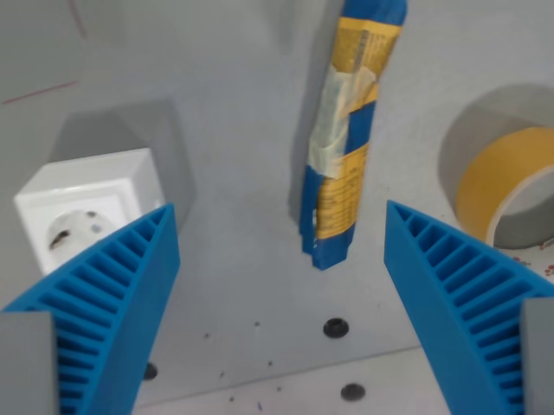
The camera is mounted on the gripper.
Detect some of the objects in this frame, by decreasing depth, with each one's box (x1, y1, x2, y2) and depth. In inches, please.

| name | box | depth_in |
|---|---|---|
| yellow tape roll | [456, 128, 554, 246] | 11.3 |
| white power socket | [14, 149, 164, 275] | 10.8 |
| blue and yellow block | [300, 0, 407, 270] | 9.9 |

